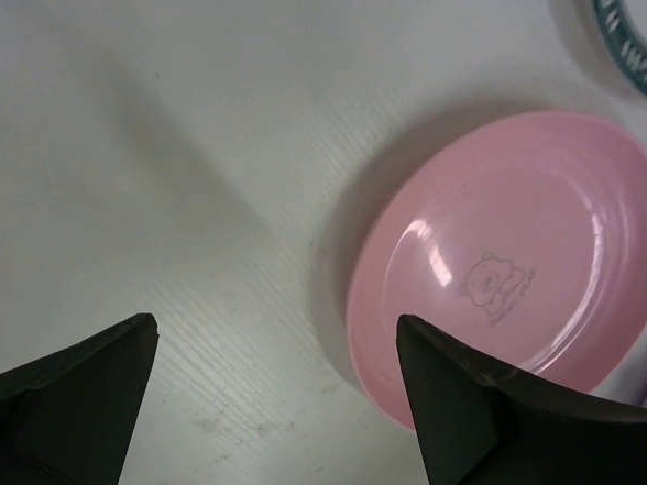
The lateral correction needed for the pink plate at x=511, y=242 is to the right.
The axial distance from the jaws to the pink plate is 86 millimeters.
